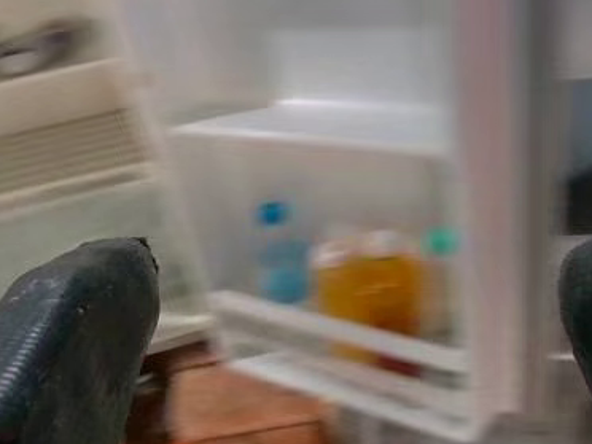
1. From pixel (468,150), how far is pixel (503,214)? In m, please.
0.091 m
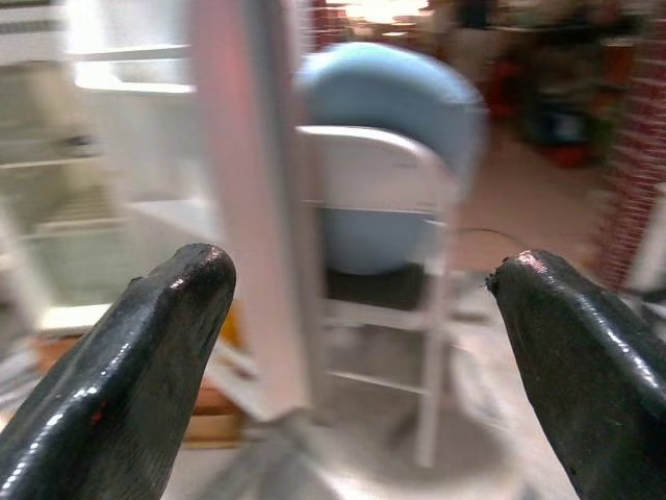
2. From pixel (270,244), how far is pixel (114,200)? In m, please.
0.402 m
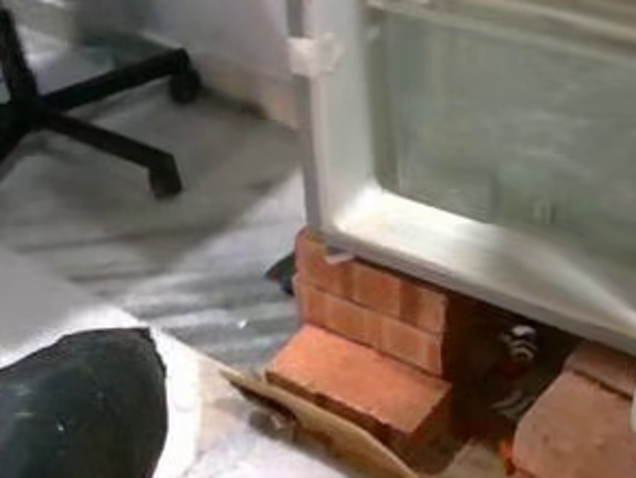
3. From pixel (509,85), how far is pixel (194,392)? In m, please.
0.535 m
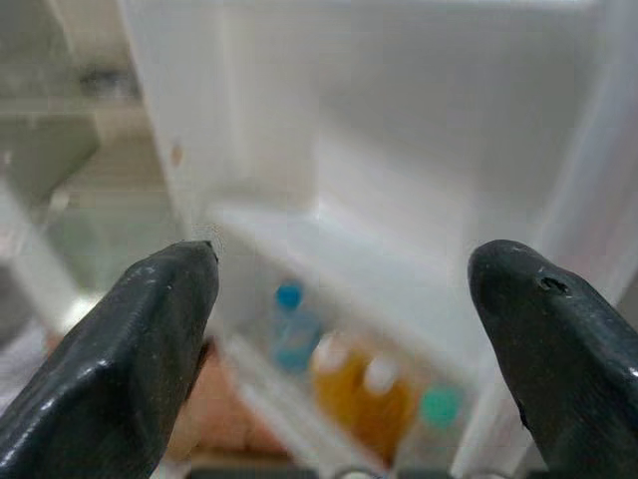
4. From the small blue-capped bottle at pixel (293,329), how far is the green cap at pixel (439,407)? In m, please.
0.206 m
